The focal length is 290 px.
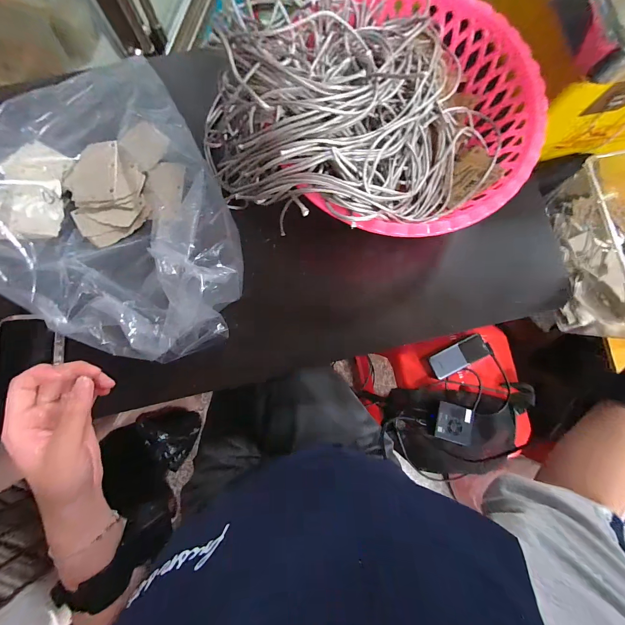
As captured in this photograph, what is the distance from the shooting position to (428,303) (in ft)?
1.296

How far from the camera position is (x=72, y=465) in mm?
254

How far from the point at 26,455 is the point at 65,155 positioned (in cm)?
37.9

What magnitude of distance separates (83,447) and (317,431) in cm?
30.8

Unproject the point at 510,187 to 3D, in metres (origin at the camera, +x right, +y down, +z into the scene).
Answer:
(0.210, -0.133, 0.307)

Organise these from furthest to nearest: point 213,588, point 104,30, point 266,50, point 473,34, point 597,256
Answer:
point 104,30 → point 597,256 → point 473,34 → point 266,50 → point 213,588

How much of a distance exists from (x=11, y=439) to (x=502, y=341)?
0.814m

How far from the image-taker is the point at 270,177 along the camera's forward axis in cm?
30.8

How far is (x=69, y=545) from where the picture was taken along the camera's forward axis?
0.262 meters

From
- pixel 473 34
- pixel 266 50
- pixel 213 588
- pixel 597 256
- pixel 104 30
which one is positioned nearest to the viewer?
pixel 213 588

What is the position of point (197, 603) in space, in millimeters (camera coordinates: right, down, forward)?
(-99, 250, 248)

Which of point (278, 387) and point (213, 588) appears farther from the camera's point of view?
point (278, 387)

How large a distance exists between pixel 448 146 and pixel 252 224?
25.8cm

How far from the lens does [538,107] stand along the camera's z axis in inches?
12.53

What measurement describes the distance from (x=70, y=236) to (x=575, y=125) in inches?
29.98

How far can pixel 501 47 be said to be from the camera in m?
0.340

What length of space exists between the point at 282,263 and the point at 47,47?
3.048ft

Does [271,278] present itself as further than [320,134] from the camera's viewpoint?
Yes

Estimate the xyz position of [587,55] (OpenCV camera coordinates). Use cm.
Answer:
(30.8, -28.8, 32.3)

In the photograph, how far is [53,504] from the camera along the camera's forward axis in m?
0.249

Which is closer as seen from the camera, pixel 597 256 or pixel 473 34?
pixel 473 34

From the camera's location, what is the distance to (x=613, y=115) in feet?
1.459

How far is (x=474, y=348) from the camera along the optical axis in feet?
2.041
